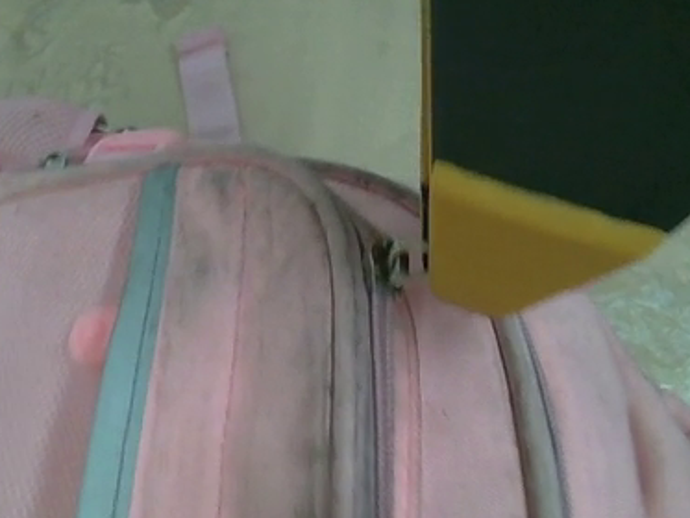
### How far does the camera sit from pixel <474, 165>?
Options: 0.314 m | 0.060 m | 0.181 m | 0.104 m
0.104 m

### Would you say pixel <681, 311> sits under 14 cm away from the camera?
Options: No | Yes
No

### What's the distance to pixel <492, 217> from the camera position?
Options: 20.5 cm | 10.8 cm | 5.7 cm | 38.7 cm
10.8 cm

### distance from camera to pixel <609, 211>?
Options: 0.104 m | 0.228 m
0.104 m

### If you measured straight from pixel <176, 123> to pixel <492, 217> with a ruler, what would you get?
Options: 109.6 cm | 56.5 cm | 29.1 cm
29.1 cm

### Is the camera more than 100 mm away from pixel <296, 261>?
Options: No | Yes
Yes

